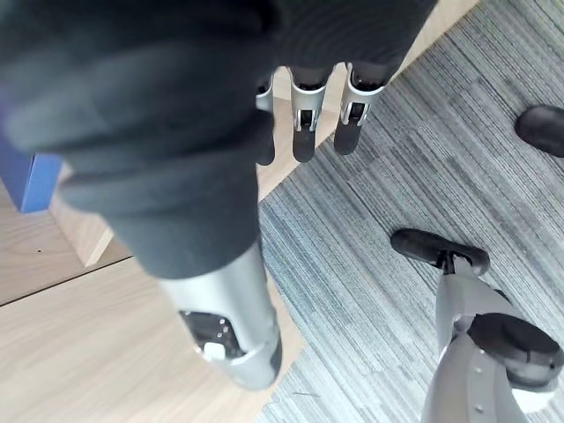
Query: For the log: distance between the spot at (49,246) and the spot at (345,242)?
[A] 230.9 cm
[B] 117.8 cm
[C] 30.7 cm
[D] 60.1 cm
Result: [D] 60.1 cm
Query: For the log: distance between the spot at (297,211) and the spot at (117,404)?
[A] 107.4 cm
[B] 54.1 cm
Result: [B] 54.1 cm
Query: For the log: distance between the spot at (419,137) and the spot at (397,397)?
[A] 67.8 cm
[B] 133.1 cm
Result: [A] 67.8 cm
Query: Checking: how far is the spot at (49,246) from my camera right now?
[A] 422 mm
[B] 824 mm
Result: [A] 422 mm
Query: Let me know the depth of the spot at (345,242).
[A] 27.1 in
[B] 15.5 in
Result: [A] 27.1 in
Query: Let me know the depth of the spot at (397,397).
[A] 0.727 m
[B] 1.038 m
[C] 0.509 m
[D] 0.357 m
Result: [A] 0.727 m
